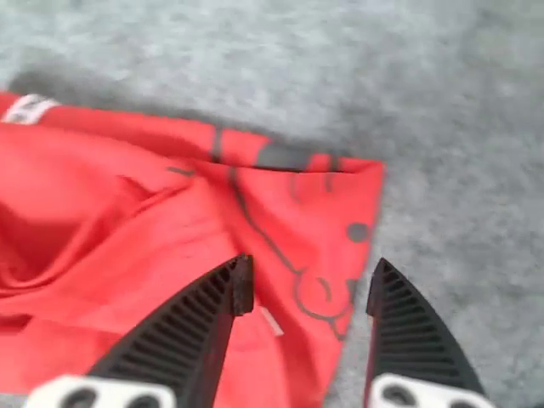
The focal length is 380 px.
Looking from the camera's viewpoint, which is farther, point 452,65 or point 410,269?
point 410,269

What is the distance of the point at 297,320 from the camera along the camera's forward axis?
177 millimetres

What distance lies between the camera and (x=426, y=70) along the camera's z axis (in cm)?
15.1

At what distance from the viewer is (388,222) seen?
0.168 m

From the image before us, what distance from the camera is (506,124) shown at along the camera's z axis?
156 millimetres

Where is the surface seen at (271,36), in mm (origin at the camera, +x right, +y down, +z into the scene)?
(-3, -64, 148)

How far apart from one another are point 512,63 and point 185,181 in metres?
0.137

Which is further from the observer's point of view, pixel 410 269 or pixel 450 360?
pixel 410 269

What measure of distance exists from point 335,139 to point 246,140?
36 millimetres

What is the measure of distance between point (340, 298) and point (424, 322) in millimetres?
79

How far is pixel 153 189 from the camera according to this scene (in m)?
0.157

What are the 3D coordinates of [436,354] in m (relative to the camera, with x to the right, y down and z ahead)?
(0.035, 0.033, 0.085)

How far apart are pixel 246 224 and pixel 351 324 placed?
7.1 cm

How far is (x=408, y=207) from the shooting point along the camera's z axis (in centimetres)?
16.6

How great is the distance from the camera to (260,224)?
6.52 inches

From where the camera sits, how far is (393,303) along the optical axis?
0.344ft

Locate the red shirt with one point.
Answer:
(171, 237)
